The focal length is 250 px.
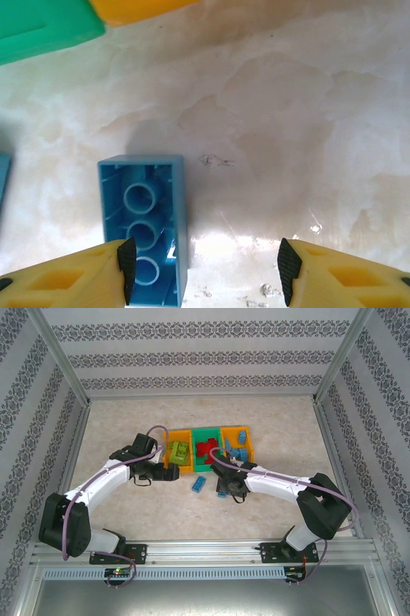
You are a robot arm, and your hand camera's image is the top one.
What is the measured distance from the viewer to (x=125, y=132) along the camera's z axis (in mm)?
121

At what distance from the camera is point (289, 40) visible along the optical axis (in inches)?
4.29

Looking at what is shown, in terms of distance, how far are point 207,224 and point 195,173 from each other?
0.026m

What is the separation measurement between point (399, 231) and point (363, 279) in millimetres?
69

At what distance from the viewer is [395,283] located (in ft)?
0.198

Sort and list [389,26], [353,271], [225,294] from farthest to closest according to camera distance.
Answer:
[225,294], [389,26], [353,271]

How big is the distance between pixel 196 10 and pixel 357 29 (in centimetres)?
6.9

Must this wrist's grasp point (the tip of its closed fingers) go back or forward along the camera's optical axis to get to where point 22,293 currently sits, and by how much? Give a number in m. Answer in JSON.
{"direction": "back", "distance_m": 0.036}

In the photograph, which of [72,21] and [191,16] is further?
[191,16]

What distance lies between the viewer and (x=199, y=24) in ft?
0.364

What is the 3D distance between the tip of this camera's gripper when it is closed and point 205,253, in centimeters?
3.6

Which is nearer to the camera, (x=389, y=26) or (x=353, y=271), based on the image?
(x=353, y=271)

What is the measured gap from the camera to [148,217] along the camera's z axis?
0.358 feet

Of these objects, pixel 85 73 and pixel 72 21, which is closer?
pixel 72 21

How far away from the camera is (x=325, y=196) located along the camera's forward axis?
0.118m

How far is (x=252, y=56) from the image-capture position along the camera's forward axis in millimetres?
111

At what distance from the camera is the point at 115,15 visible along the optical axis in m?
0.080

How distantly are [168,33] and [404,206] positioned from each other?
13.4 centimetres

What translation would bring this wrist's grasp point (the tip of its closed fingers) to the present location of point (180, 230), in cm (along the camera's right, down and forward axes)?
(-1.2, -0.3, 1.8)

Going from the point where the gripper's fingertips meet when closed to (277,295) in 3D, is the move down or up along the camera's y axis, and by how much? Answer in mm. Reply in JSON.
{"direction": "down", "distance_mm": 35}

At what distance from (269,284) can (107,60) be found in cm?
13.5

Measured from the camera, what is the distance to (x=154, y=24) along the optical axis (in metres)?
0.113

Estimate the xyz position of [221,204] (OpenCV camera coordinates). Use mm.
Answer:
(8, 23, 123)

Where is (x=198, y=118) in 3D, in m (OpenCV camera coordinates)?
(-0.003, -0.018, 0.117)

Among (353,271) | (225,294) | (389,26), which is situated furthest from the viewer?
(225,294)

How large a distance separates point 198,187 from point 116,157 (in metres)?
0.040

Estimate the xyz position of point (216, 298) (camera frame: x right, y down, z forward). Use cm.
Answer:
(0.6, 7.4, 13.0)
